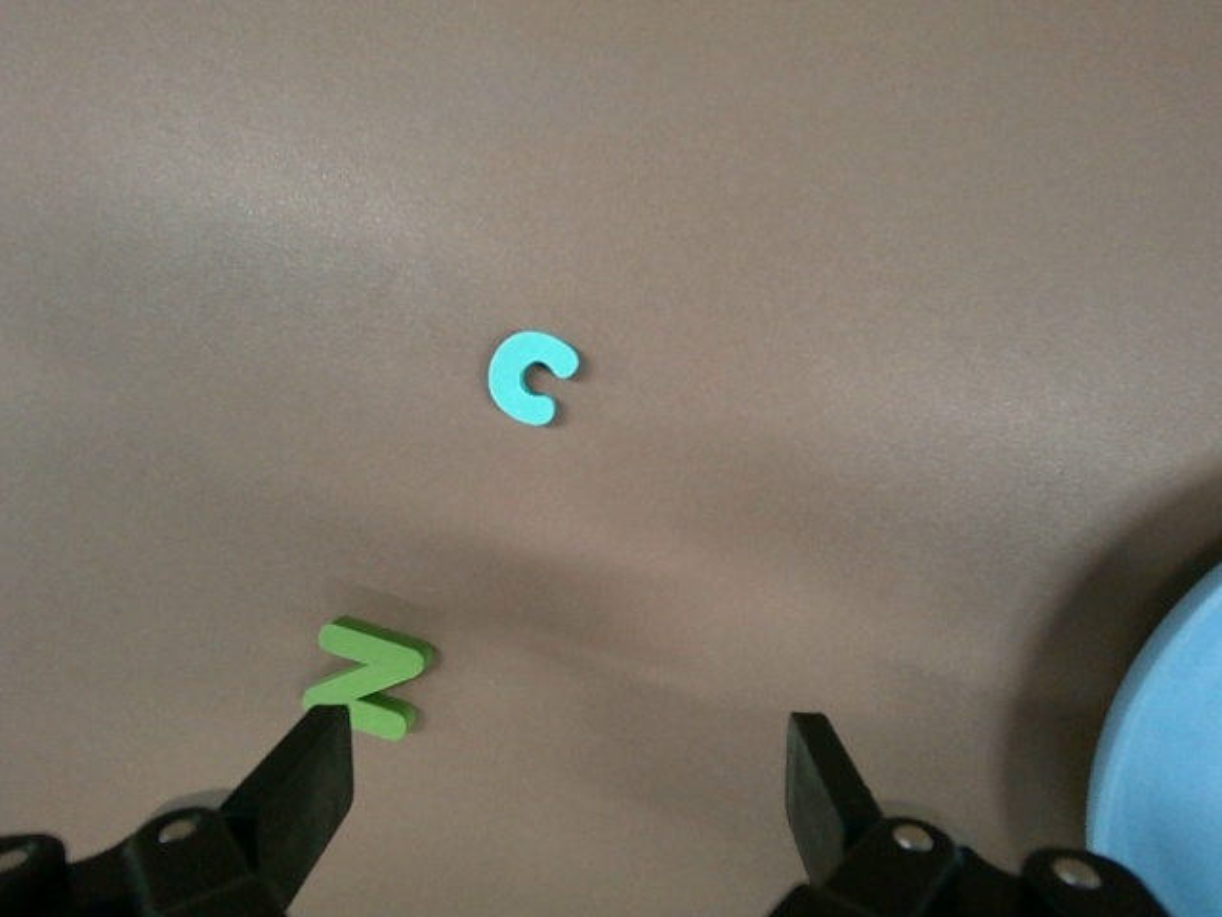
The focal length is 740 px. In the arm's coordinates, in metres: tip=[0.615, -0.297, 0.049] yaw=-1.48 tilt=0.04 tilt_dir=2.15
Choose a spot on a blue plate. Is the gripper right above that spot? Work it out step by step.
Blue plate: pixel (1156, 778)
Spot straight below the gripper: (588, 658)
Error right in the image ≈ 0.164 m
Error up in the image ≈ -0.034 m
Image right, in the arm's axes = (cos(yaw), sin(yaw)) = (cos(-1.48), sin(-1.48)) = (0.091, -0.996)
Image up, in the arm's axes = (-sin(yaw), cos(yaw)) = (0.996, 0.091)
Move = error right * image right + error up * image up = 0.164 * (0.091, -0.996) + (-0.034) * (0.996, 0.091) = (-0.019, -0.166) m
Goal = tip + move = (0.615, -0.297) + (-0.019, -0.166) = (0.596, -0.463) m
Length of the move = sqrt((-0.019)^2 + (-0.166)^2) = 0.167 m
Lined up (within 0.02 m)? 0.167 >= 0.02, so no
